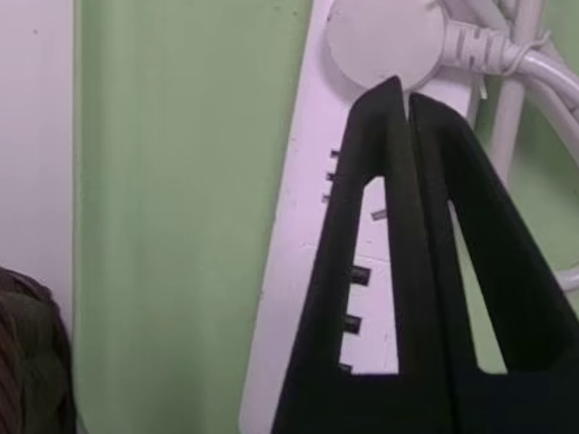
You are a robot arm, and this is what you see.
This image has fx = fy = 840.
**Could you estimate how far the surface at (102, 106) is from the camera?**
approx. 28.3 centimetres

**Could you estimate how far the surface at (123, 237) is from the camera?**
approx. 28.8 centimetres

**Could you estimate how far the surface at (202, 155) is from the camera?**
approx. 27.8 centimetres

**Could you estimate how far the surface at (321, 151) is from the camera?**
approx. 24.1 centimetres

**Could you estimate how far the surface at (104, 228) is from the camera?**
approx. 28.7 centimetres

